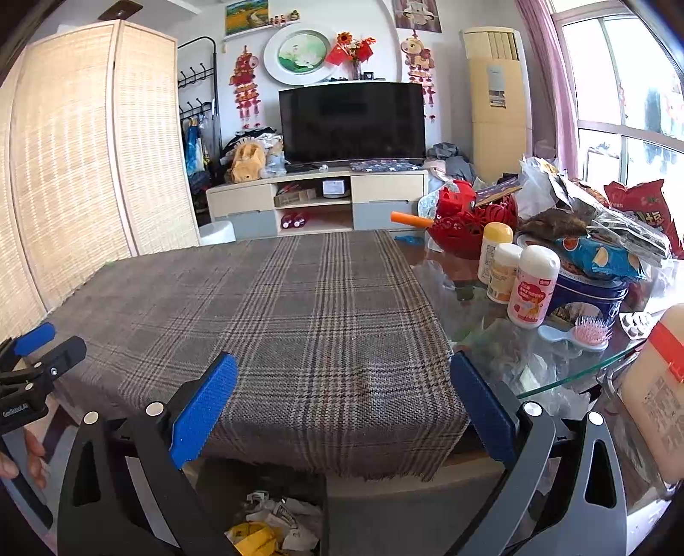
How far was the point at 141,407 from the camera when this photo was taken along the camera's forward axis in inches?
8.62

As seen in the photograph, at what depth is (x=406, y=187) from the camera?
152.8 cm

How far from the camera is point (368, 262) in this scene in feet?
1.63

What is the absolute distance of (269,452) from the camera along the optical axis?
24.9cm

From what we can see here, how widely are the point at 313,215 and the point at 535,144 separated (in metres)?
1.77

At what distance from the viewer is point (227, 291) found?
0.44 m

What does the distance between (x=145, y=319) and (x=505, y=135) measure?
204.9 centimetres

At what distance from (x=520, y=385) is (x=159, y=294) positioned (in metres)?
0.62

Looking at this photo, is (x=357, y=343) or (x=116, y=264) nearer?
(x=357, y=343)

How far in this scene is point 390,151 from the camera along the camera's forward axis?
1777 mm

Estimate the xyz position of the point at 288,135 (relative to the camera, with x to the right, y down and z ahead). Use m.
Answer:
(-0.396, -1.090, 1.723)

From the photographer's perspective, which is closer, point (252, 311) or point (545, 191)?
point (252, 311)

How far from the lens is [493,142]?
1414mm

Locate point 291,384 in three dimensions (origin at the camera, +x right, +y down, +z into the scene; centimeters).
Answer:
(-5.2, 10.6, 25.4)

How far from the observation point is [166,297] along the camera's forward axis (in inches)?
17.00

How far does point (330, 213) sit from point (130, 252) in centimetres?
140.2

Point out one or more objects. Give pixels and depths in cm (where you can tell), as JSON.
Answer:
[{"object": "yellow wrapper", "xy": [252, 537]}, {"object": "dark bin", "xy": [222, 479], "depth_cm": 27.0}, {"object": "blue tin", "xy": [590, 295]}, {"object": "pink brush", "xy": [592, 334]}]

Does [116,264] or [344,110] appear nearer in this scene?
[116,264]
